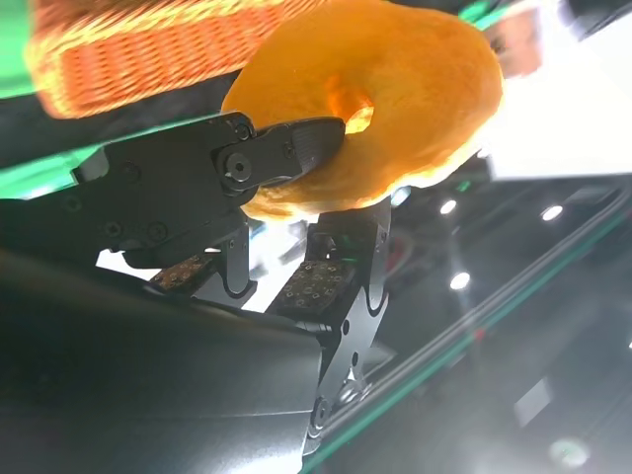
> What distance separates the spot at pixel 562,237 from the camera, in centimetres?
343
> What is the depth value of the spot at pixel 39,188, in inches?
28
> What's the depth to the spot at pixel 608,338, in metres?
2.69
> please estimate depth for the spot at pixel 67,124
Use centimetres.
64
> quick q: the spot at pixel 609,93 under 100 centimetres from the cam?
no
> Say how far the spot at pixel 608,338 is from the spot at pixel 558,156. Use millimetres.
1474
